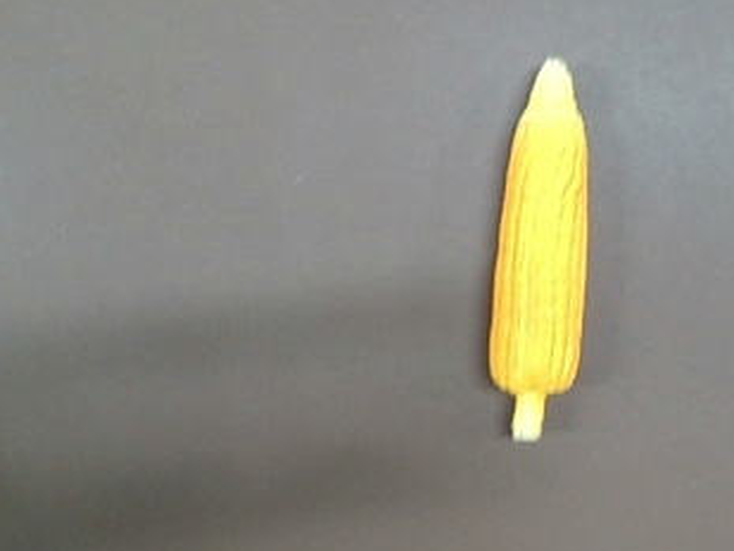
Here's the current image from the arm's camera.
Q1. Camera distance of the corn located at (540, 250), in m? A rough figure will do. Just the number.
A1. 0.49

Q2. Camera distance of the point at (333, 343), in m? A rough figure will do. Just the number.
A2. 0.54

Q3. Camera distance of the point at (597, 48), in m? A rough figure will do. Just the number.
A3. 0.51

